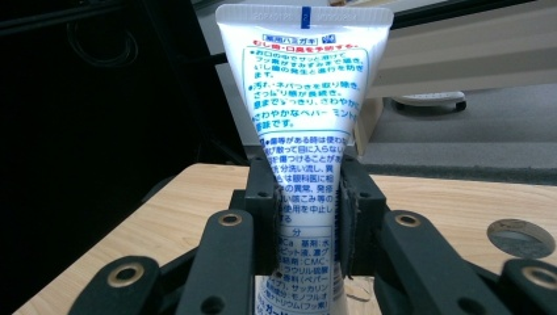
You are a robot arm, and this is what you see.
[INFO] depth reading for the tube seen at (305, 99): 3.4 in.
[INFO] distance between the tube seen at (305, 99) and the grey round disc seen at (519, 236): 12.2 in.
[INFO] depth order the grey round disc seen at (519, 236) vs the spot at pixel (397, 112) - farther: The spot at pixel (397, 112).
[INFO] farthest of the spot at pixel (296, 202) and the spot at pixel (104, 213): The spot at pixel (104, 213).
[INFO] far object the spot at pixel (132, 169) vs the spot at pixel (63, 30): The spot at pixel (132, 169).
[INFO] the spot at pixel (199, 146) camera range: 60.3 in.
